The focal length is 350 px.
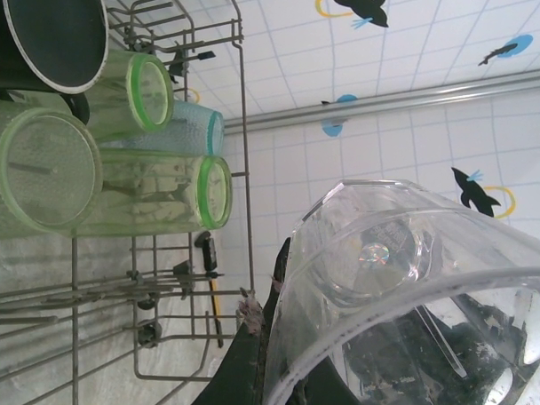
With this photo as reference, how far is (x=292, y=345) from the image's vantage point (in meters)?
0.071

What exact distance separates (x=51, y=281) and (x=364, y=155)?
0.666m

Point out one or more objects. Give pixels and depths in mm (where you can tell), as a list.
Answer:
- cup (413, 294)
- black mug (53, 31): 185 mm
- rack (245, 124)

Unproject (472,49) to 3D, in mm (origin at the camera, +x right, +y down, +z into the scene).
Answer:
(368, -279, 630)

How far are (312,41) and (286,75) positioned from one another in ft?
0.364

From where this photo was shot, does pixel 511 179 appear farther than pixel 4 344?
Yes

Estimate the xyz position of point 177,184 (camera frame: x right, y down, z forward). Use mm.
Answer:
(-69, -13, 259)

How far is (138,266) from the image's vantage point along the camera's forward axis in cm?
45.9

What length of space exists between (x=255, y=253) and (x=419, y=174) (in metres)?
0.416

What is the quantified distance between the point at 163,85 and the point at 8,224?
0.201 meters

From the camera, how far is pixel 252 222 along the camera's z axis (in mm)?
844

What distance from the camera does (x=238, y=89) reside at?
0.718 m

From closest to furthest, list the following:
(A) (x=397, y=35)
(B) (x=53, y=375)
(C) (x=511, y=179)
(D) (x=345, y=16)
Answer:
1. (B) (x=53, y=375)
2. (D) (x=345, y=16)
3. (A) (x=397, y=35)
4. (C) (x=511, y=179)

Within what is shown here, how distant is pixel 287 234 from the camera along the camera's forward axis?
2.695 feet

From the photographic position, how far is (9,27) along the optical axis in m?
0.155

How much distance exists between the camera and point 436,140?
2.537ft

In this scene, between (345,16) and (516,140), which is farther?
(516,140)

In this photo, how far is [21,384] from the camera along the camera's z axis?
0.937ft
